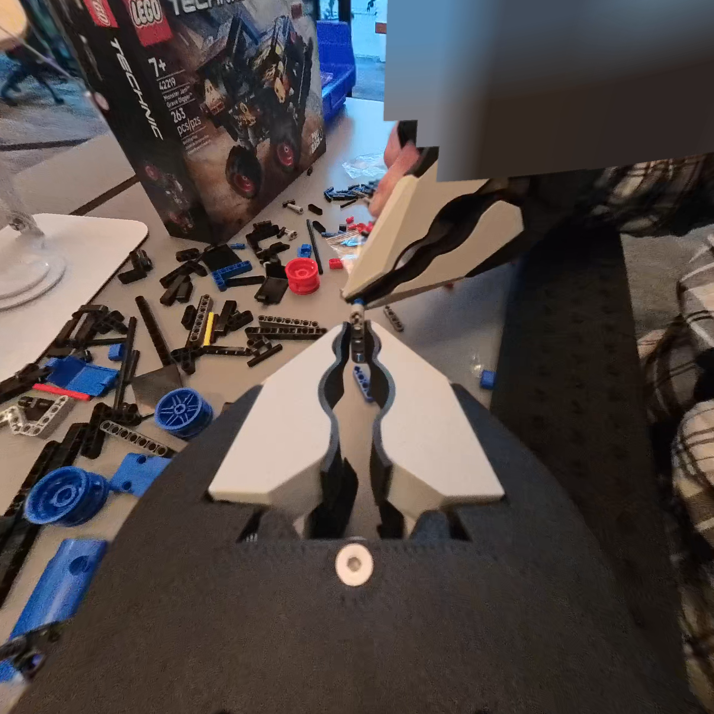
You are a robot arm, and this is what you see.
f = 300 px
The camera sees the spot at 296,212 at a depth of 37.1 centimetres.
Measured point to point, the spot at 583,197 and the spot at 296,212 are 29.9 centimetres apart.
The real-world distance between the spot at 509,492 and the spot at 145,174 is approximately 38.1 centimetres.
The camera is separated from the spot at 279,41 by 31.0 centimetres.
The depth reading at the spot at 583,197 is 26.9 centimetres.
